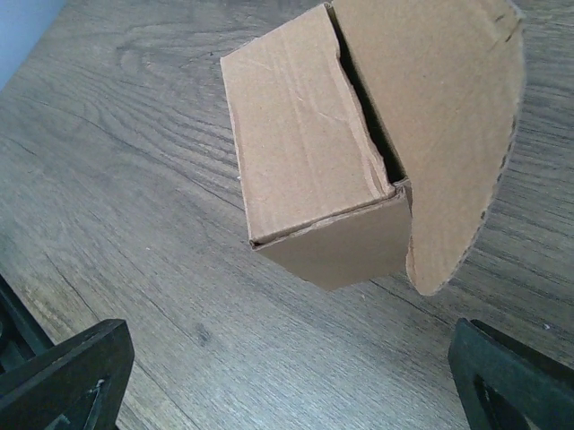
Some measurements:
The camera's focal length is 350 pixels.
To centre the cardboard lid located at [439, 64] in a zoomed-in view, which direction should the view window pan, right or left? Format: JSON

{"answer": "right"}

If the image were mirrored left to right before planning, on which side, left or right, would the cardboard lid appear? Format: JSON

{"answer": "left"}

